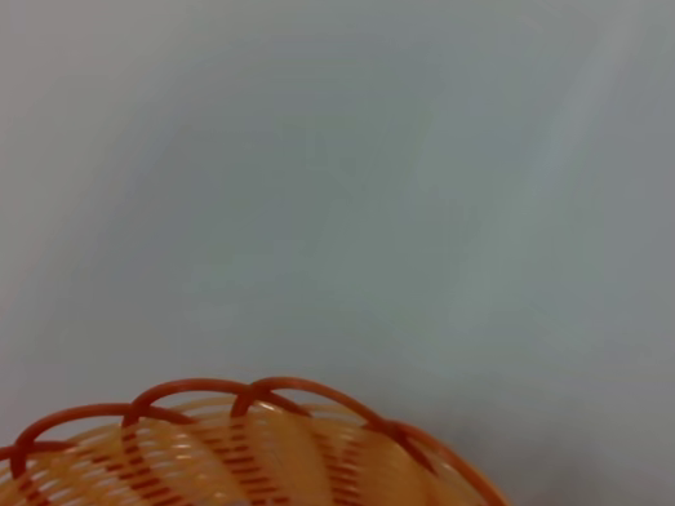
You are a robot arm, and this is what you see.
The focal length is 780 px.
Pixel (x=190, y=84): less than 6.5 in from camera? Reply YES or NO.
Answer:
NO.
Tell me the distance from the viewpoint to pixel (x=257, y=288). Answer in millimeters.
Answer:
273 mm.
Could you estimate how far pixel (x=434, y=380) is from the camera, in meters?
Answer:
0.244 m.
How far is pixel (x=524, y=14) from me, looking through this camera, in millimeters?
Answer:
302 mm.
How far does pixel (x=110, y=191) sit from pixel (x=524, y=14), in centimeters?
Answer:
17.4 cm.
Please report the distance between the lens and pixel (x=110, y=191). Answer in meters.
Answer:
0.306 m.
